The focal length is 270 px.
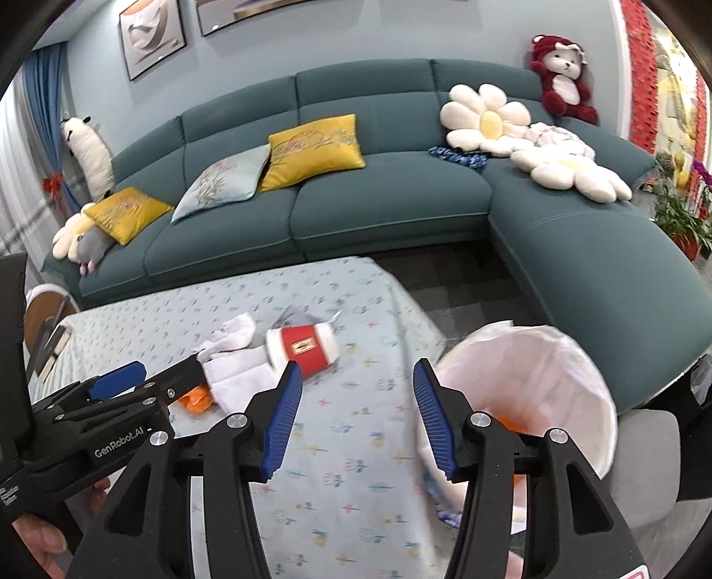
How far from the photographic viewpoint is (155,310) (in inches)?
20.65

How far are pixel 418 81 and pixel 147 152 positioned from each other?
1.653 metres

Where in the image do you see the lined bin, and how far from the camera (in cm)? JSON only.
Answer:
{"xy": [533, 387], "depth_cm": 35.3}

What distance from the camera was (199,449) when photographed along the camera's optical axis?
6.7cm

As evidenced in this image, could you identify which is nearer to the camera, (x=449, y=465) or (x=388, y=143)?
(x=449, y=465)

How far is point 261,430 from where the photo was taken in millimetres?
80

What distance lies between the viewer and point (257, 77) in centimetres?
109.5

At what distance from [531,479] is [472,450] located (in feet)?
0.085

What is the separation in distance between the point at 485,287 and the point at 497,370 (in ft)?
2.355

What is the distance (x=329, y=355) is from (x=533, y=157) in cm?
96.8

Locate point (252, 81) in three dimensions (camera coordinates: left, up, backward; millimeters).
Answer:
(589, 1224, -1104)

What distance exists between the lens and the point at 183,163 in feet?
3.969

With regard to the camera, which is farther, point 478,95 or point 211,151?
point 211,151

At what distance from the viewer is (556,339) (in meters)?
0.302

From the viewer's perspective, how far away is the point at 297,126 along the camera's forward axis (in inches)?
45.56

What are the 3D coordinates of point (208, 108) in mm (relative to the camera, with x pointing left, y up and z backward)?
(833, 1070, -1098)

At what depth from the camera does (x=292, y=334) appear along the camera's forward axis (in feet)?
1.179

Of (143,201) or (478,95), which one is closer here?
(478,95)
